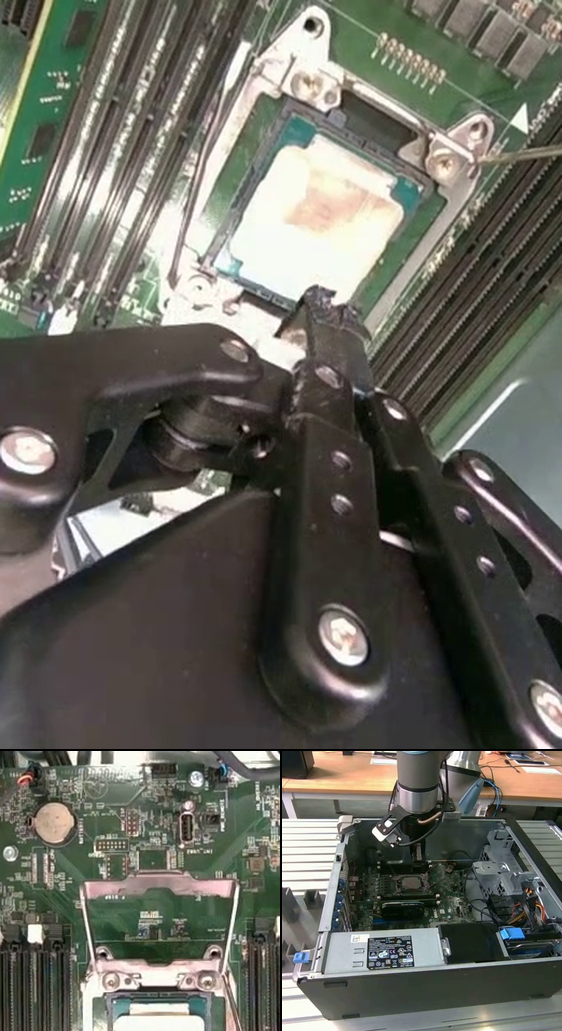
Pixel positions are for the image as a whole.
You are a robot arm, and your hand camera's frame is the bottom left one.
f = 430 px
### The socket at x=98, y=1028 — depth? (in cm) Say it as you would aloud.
Twenty-one centimetres

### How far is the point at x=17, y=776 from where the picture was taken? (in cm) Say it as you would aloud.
Twenty-two centimetres

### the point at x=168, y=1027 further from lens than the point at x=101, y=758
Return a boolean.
False

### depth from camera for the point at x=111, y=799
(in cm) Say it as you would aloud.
Twenty-two centimetres

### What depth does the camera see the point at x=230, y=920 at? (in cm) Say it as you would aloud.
Twenty-one centimetres

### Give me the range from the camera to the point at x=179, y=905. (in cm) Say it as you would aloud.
Twenty-one centimetres

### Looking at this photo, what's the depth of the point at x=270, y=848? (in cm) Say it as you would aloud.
Twenty-one centimetres

